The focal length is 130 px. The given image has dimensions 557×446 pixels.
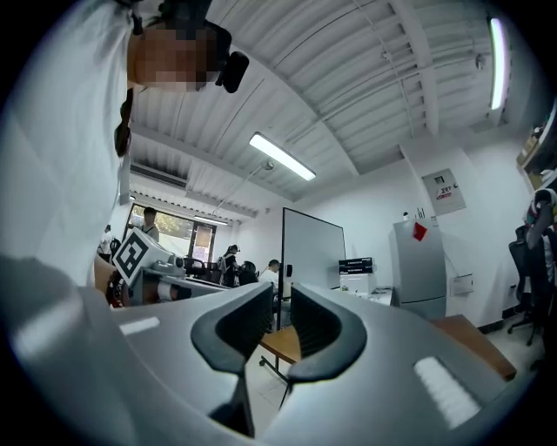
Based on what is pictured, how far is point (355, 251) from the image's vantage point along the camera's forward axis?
6.433 feet

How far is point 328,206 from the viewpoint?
2.605 meters

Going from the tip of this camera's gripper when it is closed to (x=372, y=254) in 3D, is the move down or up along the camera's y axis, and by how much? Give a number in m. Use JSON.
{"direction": "down", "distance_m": 0.499}

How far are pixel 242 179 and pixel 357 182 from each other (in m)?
2.230

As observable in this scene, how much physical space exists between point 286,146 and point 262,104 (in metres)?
0.775

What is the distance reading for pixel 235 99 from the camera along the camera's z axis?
1.244 m

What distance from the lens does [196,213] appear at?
175.07 inches

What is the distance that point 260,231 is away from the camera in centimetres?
399.1

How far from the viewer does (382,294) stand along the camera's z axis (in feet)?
3.518

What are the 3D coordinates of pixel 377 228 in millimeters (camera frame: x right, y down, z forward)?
(1511, 153, 1787)

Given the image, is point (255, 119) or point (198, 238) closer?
point (255, 119)

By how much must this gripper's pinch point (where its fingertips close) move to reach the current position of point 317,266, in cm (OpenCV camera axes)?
(41.8, 49.3, 130.4)

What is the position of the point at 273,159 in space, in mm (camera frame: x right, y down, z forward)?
(-135, -1086, 2284)

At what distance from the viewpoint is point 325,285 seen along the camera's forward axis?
1413 millimetres

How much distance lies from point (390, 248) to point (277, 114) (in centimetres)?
240.2

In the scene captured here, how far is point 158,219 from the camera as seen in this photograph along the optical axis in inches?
146.86

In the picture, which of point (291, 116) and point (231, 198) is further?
point (231, 198)

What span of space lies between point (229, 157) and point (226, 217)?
2.949 meters

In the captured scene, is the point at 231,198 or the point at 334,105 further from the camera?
the point at 231,198

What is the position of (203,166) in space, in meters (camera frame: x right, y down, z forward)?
(-1.631, -1.092, 2.404)

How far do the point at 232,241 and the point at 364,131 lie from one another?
4957 millimetres

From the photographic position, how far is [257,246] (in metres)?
3.870

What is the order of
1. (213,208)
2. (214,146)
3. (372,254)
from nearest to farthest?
1. (372,254)
2. (214,146)
3. (213,208)

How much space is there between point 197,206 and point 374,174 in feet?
16.890

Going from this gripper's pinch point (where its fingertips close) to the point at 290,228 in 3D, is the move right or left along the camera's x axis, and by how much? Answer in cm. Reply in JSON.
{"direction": "right", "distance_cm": 10.0}

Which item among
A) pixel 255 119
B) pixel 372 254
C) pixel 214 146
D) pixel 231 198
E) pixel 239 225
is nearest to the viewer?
pixel 255 119

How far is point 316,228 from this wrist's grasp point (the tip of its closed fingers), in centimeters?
153.6
